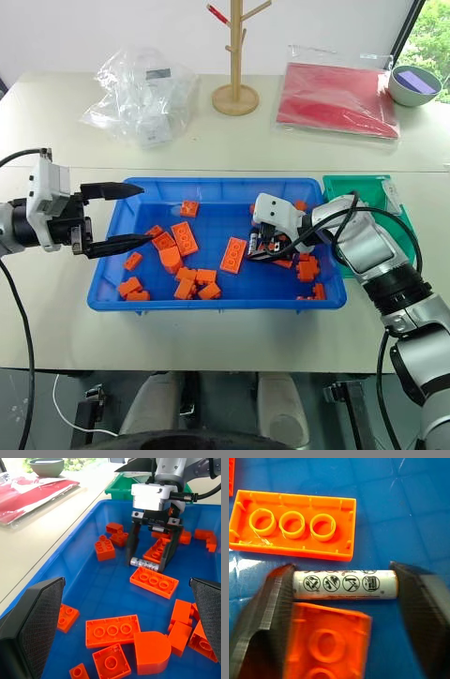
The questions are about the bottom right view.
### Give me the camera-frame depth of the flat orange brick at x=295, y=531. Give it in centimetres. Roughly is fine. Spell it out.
Eleven centimetres.

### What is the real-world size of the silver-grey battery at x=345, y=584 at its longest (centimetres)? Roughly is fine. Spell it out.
Five centimetres.

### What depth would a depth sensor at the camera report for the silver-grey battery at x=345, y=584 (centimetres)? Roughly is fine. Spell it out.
Ten centimetres.

